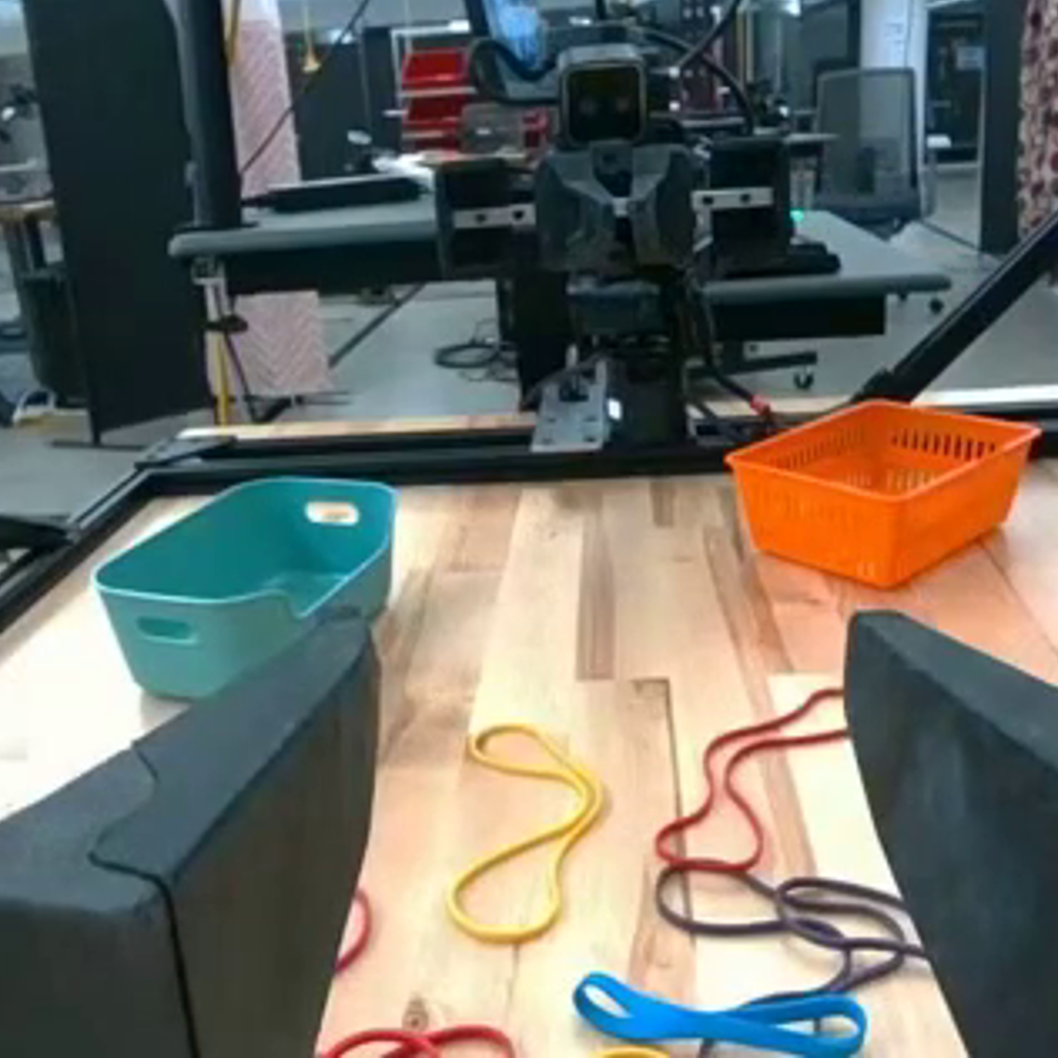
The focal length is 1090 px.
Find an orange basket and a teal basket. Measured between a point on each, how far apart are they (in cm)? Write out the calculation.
Orange basket: at (868, 510), depth ≈ 54.8 cm
Teal basket: at (276, 560), depth ≈ 62.4 cm
Gap across the image ≈ 31.8 cm
Depth gap = 62.4 - 54.8 = 7.6 cm
Straight-line distance = √(gap across the image² + depth gap²) = √(31.8² + 7.6²) = 32.7 cm
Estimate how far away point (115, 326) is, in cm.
351.4
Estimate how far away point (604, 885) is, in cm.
36.9
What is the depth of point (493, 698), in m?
0.492
